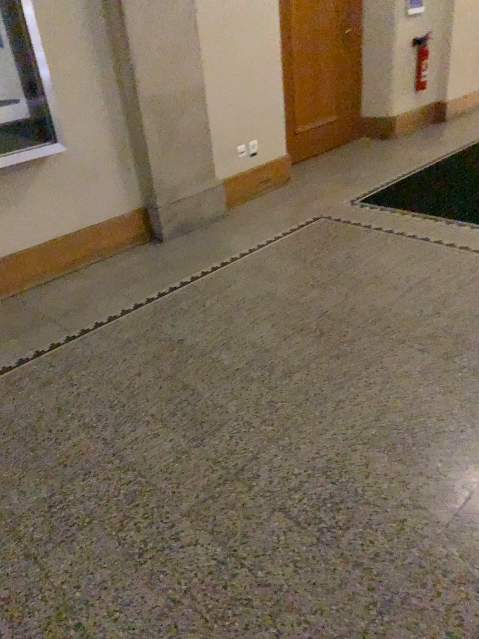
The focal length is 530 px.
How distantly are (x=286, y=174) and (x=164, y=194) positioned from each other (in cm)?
141

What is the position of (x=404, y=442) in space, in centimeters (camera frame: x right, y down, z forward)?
(56, 43, 177)

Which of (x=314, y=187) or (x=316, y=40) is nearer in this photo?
(x=314, y=187)

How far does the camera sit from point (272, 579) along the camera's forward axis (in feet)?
4.60

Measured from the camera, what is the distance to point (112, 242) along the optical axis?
11.3 feet

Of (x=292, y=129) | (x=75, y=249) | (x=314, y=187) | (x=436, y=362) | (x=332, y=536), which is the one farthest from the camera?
(x=292, y=129)

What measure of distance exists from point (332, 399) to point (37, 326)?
1.58 meters

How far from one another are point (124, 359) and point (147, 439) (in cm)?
55

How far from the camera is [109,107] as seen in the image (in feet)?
10.5

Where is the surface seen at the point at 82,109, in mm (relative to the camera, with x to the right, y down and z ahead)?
(-902, -1172, 3051)

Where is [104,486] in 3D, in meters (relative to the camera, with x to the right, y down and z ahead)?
(-0.44, 0.57, 1.73)

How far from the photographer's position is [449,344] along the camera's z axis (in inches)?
87.3

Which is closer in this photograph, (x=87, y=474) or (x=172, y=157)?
(x=87, y=474)

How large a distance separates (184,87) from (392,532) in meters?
2.89

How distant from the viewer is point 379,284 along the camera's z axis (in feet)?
9.01

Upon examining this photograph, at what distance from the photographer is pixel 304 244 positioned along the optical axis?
129 inches

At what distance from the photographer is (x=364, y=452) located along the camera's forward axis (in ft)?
5.75

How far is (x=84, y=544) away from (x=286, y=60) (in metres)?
4.00

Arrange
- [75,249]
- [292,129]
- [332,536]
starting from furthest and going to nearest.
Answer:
[292,129], [75,249], [332,536]

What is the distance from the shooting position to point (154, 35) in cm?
311

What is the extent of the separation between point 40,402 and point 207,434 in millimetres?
744

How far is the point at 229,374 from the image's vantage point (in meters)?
2.20

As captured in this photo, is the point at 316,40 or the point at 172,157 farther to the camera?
the point at 316,40
